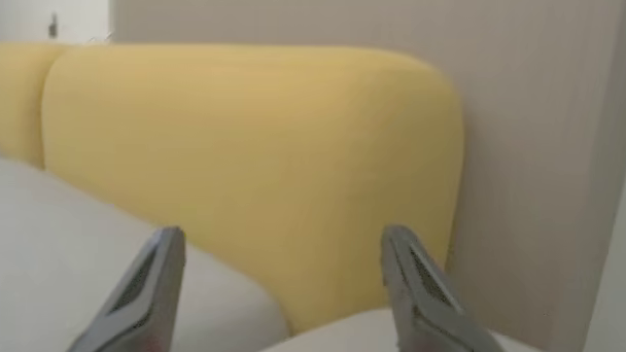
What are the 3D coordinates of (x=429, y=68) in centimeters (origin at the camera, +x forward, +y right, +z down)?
(80.8, 18.1, -16.7)

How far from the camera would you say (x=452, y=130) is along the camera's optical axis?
80.1 centimetres

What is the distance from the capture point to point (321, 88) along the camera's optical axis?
0.708 m

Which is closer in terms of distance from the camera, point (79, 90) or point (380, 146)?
point (380, 146)

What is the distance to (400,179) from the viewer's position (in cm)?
71.5

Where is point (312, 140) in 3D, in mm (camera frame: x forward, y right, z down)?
(698, -1, -48)

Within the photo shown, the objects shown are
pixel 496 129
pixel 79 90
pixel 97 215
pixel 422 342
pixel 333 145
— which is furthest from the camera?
pixel 79 90

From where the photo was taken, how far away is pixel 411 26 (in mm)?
907

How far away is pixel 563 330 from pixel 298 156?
1.720 feet

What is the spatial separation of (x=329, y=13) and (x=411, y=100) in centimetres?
39.6

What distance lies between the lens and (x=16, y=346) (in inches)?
18.99

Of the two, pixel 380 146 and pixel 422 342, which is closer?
pixel 422 342

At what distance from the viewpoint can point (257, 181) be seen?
77.1 centimetres

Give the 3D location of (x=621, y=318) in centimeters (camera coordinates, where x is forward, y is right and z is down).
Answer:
(95.3, 57.4, 26.7)

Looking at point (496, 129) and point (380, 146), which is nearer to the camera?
point (380, 146)

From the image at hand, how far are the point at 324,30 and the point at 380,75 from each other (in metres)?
0.380

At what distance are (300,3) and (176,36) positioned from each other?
490mm

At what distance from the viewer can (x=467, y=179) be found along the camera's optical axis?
854 mm

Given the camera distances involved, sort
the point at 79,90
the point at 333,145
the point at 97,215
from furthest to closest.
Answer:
the point at 79,90, the point at 97,215, the point at 333,145

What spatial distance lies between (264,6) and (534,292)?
81.7cm

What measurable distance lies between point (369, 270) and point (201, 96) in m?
0.413

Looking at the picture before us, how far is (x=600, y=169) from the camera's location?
785 millimetres

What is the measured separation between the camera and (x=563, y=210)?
760 mm
